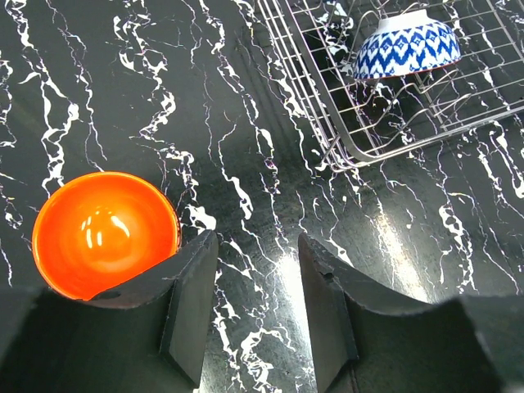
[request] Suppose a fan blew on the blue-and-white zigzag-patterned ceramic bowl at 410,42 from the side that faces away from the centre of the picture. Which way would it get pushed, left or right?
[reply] Left.
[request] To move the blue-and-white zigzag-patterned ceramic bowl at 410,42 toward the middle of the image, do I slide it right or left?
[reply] Left.
